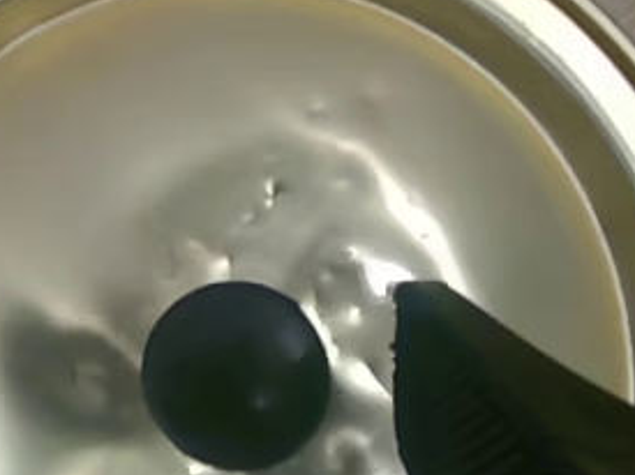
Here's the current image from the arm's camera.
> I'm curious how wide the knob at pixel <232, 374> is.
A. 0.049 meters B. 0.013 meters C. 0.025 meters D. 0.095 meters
C. 0.025 meters
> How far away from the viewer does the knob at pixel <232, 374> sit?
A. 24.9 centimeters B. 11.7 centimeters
B. 11.7 centimeters
